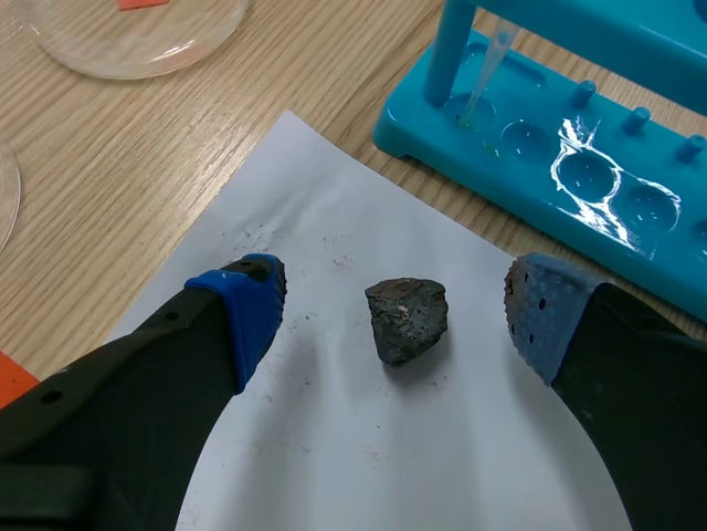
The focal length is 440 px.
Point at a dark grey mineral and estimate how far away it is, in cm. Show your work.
Position in the image: (405, 319)
Edges: (402, 277), (418, 357)
Span in pixels = √((418 - 402)² + (357 - 277)²) = 82 px
Actual span ≈ 2.3 cm
Distance from the camera = focal length · actual span / span in pixels = 440 · 2.3 / 82 = 12.3 cm
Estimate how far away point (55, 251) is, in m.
0.142
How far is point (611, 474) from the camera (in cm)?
9.1
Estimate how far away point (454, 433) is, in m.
0.125
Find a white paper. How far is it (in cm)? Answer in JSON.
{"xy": [333, 443], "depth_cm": 12.3}
